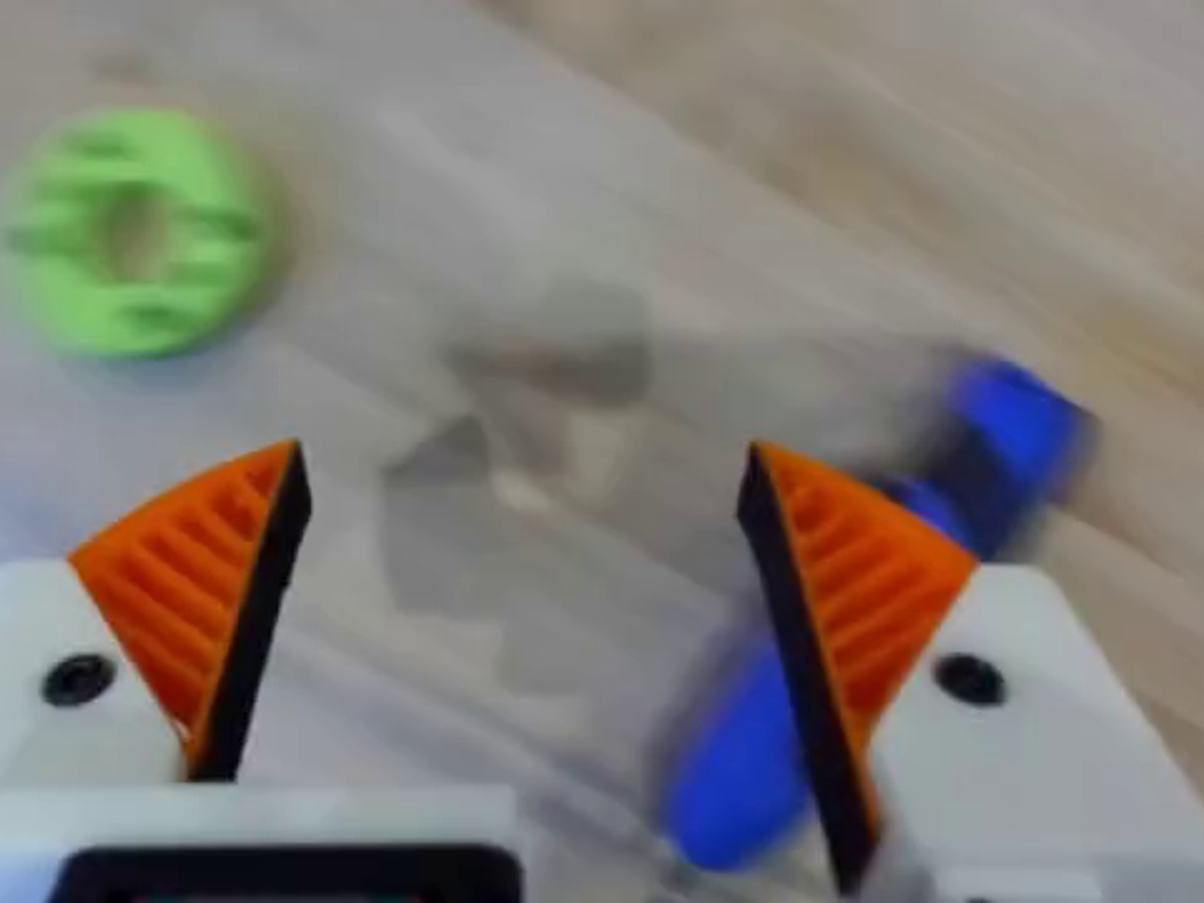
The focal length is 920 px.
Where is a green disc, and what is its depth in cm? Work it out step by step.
Position in the image: (139, 239)
Opposite edges: (140, 111), (140, 354)
Apparent size = 354 - 111 = 243 px
Real size ≈ 8.8 cm
Depth = focal length · real size / apparent size = 920 · 8.8 / 243 = 33.3 cm
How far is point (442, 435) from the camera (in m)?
0.349
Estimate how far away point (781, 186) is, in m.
0.340
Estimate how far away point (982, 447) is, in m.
0.313
